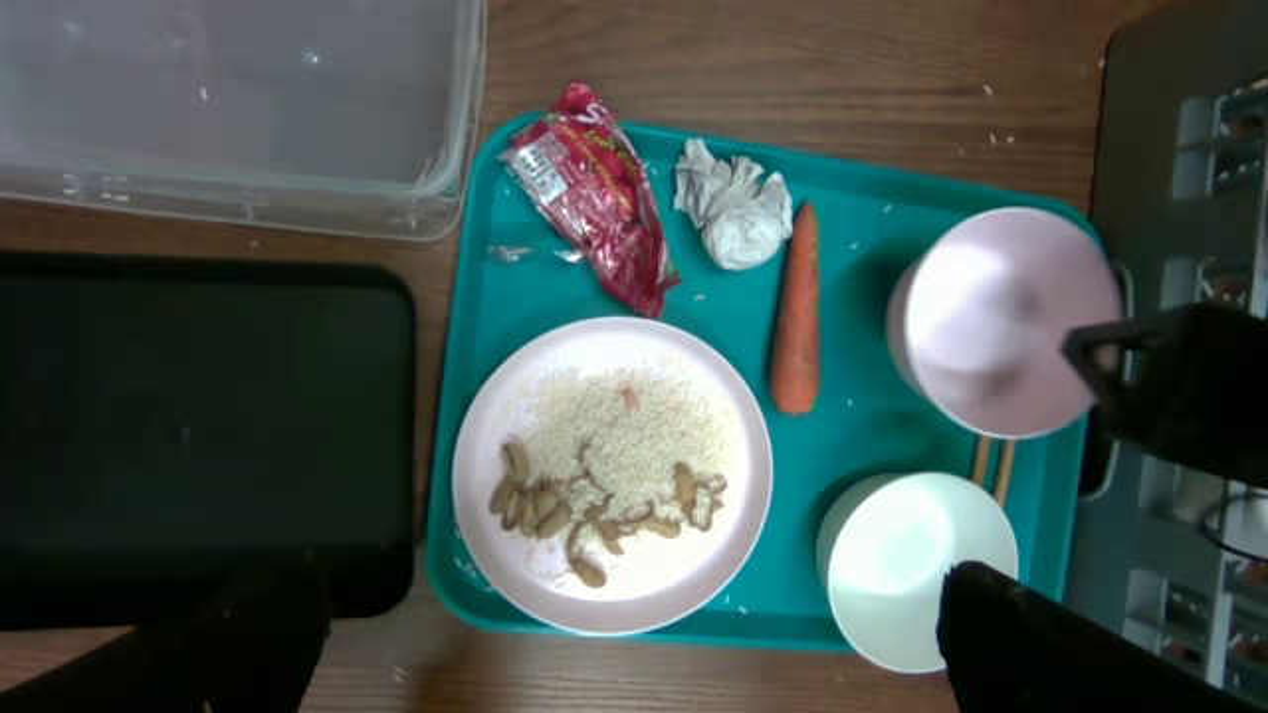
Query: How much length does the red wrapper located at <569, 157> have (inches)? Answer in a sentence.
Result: In real life, the red wrapper located at <569, 157> is about 4.6 inches long.
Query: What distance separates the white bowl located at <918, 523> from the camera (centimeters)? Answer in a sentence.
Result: Relative to the camera, the white bowl located at <918, 523> sits at a depth of 39.8 centimeters.
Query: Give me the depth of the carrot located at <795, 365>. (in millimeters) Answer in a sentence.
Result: Looking through the camera, the carrot located at <795, 365> is about 381 millimeters away.
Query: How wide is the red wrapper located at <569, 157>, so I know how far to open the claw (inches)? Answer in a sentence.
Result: A gripper closing on the red wrapper located at <569, 157> needs an opening of about 2.3 inches.
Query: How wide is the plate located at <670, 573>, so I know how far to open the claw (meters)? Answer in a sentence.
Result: The true width of the plate located at <670, 573> is 0.187 meters.
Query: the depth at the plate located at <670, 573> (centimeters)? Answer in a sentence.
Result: The z-distance from the camera to the plate located at <670, 573> is 39.1 centimeters.
